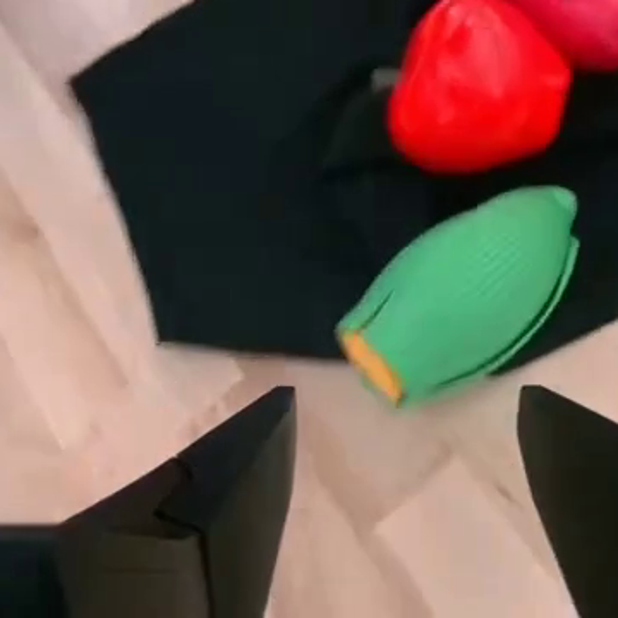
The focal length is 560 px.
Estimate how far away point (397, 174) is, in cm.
21.8
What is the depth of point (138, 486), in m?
0.066
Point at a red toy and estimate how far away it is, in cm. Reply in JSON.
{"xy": [483, 83], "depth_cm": 17.3}
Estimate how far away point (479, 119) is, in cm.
17.7
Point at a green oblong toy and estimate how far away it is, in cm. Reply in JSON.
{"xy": [460, 299], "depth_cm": 16.4}
